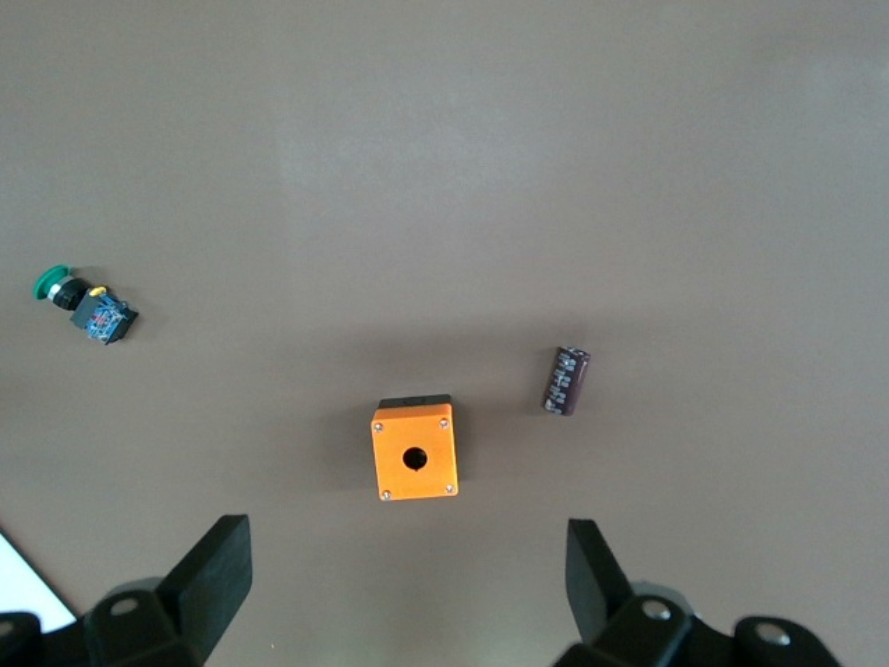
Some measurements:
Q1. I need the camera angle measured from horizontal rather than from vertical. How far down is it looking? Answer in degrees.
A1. ~79 deg

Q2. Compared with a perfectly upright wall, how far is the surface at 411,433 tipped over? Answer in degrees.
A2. ~87 deg

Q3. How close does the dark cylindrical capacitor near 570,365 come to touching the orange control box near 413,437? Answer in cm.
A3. ~8.9 cm

